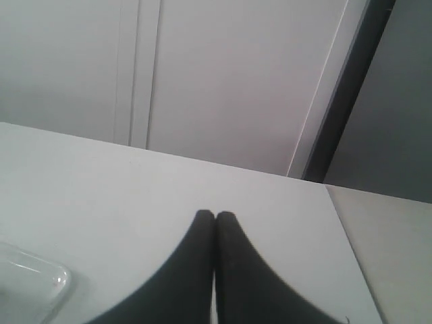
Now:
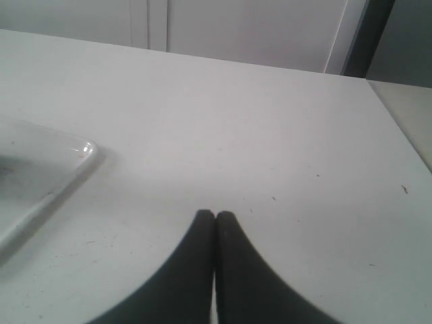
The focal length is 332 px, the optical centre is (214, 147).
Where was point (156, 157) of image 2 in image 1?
[125, 283]
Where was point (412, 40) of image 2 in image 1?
[367, 136]
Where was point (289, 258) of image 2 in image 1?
out of view
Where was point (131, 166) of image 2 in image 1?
[102, 295]
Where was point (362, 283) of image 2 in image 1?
out of view
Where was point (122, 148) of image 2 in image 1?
[95, 272]
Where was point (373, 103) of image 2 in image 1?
[328, 212]
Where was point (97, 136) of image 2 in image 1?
[72, 258]
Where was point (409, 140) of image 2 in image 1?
[356, 257]
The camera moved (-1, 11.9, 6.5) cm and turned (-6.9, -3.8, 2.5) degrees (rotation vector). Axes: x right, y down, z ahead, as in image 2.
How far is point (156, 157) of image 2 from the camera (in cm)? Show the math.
Match in image 1: (125, 283)
Lens distortion: small
With the camera's turn undone = (125, 283) rotated by (6.9, 3.8, -2.5) degrees = (156, 240)
Disparity in y = 240 - 157 = 83 px
Pixels from centre = 240 - 147 = 93 px
Depth = (focal length × move down - pixels from centre × move ahead) / disparity = (332 × 11.9 - 93 × 6.5) / 83 = (3950.8 - 604.5) / 83 = 3346.3 / 83 = 40.3 cm
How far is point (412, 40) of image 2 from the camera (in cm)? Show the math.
Match in image 1: (367, 136)
Lens distortion: small
With the camera's turn undone = (367, 136) rotated by (6.9, 3.8, -2.5) degrees = (395, 87)
Disparity in y = 87 - 40 = 47 px
Pixels from centre = 87 - 147 = -60 px
Depth = (focal length × move down - pixels from centre × move ahead) / disparity = (332 × 11.9 - (-60) × 6.5) / 47 = (3950.8 - (-390)) / 47 = 4340.8 / 47 = 92.4 cm
